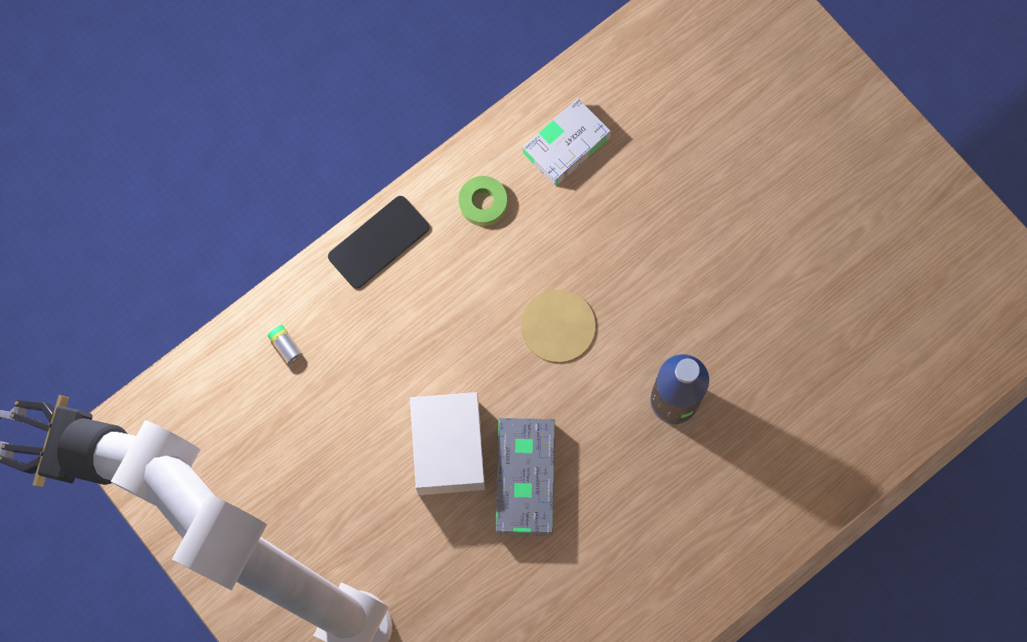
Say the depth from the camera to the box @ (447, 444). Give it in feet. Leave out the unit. 7.8
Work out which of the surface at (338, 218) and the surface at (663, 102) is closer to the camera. surface at (663, 102)
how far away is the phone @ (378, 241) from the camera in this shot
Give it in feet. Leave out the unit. 8.2
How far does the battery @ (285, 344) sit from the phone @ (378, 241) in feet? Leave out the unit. 0.7
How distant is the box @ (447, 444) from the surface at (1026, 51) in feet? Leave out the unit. 5.5
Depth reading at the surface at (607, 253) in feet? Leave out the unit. 8.2
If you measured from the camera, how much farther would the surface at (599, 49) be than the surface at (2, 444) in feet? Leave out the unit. 1.7
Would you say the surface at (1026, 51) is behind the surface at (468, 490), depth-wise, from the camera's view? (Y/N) Y
